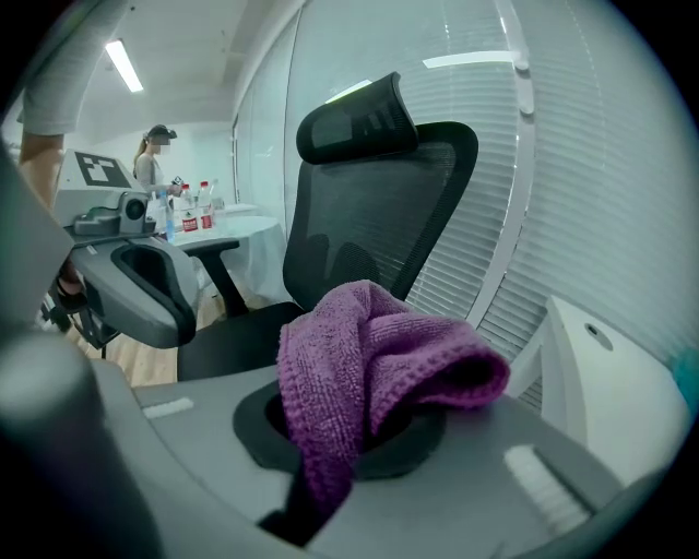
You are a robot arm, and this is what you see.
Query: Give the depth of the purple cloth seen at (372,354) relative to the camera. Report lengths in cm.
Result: 7.8 centimetres
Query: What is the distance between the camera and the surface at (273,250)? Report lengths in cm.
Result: 80.2 centimetres
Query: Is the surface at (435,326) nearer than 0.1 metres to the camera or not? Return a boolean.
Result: true
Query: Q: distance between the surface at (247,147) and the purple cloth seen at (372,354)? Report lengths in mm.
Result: 2481 millimetres
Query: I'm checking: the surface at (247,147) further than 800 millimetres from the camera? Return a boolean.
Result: true
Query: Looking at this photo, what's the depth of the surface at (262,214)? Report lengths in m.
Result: 1.448 metres
